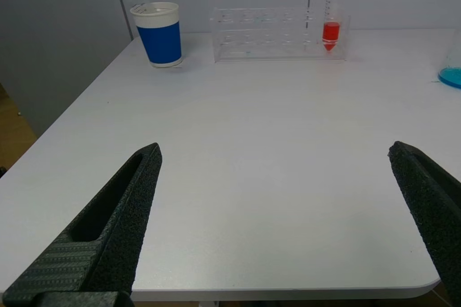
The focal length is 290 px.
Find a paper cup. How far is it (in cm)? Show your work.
Location: (157, 23)
Opposite edges: (140, 36), (179, 33)
Span in the image = √((179 − 140)² + (36 − 33)²) = 39 px
Actual span ≈ 6.4 cm
Distance from the camera = focal length × actual span ÷ span in the image = 290 × 6.4 ÷ 39 = 47.6 cm
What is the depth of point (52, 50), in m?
0.748
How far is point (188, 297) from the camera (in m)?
0.220
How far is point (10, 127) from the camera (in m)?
1.815
